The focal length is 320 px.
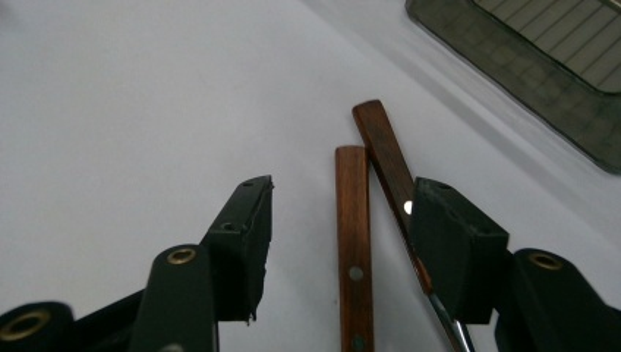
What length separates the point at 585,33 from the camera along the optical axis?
185 mm

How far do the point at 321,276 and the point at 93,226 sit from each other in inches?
4.62

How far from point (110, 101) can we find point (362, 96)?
0.147 metres

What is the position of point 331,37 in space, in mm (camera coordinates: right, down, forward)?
(13, -84, 193)

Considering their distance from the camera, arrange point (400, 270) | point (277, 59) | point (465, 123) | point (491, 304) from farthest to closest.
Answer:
point (277, 59), point (465, 123), point (400, 270), point (491, 304)

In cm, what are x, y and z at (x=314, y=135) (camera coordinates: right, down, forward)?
(0.2, -2.1, 17.0)

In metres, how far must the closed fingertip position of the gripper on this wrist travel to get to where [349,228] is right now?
0.038

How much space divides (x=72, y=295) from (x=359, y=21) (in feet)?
0.700

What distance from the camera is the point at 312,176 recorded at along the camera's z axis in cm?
16.2

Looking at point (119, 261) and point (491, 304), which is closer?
point (491, 304)

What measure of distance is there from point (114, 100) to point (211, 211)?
0.095m

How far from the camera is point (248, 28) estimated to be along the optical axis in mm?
199

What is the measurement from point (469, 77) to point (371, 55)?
2.23 inches

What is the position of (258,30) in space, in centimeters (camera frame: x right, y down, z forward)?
(-3.2, -9.1, 19.9)

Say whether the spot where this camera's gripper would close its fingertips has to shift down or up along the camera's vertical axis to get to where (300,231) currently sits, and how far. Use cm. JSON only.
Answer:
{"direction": "down", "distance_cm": 2.0}

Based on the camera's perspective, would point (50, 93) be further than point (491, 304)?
Yes

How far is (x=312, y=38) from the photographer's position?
0.194 metres

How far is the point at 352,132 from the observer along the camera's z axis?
0.170 meters

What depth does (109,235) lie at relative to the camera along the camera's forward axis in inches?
6.19

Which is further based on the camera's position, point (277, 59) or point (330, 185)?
point (277, 59)

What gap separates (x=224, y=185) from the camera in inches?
6.42

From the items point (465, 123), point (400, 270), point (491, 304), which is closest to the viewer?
point (491, 304)

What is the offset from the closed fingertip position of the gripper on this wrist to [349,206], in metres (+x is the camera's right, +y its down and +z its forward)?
(0.009, 0.007, 0.036)

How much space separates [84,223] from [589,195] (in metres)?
0.248

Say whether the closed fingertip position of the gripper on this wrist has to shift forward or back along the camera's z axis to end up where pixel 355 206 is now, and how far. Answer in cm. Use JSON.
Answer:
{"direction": "forward", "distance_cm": 3.6}

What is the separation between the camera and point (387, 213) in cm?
15.4

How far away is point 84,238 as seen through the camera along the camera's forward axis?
0.157 meters
